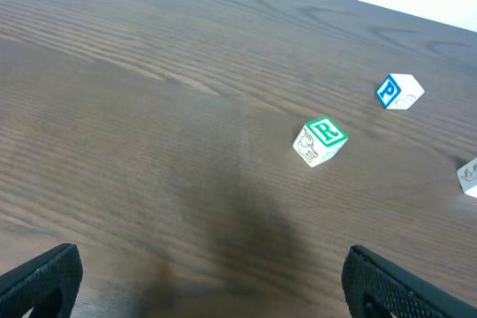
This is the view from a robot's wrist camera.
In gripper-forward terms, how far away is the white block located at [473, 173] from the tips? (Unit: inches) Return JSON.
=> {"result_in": 6.6}
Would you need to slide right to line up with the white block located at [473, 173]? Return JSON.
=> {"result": true}
